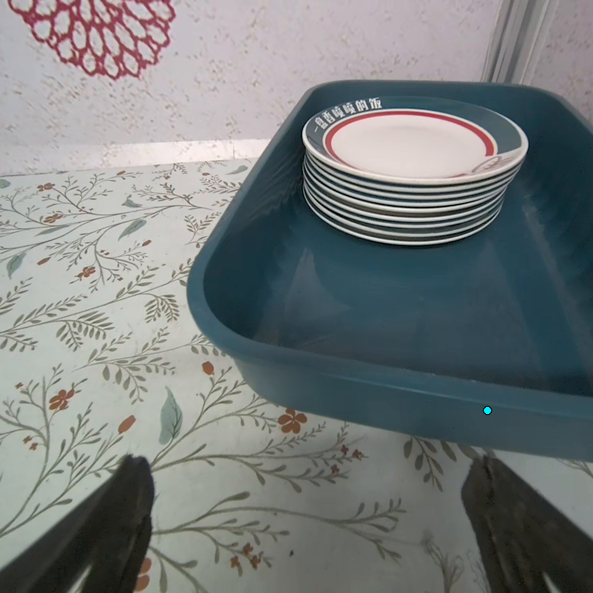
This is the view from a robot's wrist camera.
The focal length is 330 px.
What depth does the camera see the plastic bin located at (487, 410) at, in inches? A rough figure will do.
4 inches
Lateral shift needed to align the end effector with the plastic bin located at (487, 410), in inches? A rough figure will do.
Right: 2 inches
